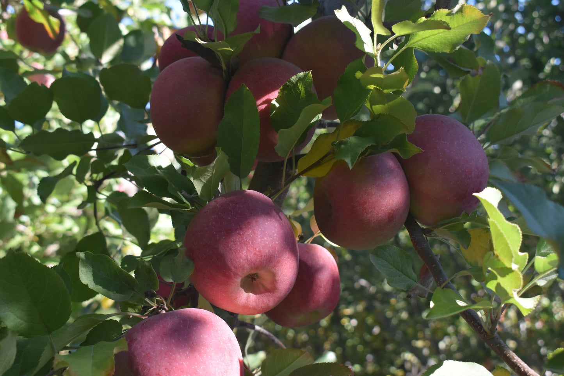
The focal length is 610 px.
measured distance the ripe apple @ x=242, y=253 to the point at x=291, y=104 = 0.110 m
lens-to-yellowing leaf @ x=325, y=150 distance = 0.453 m
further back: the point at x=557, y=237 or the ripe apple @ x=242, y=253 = The ripe apple @ x=242, y=253
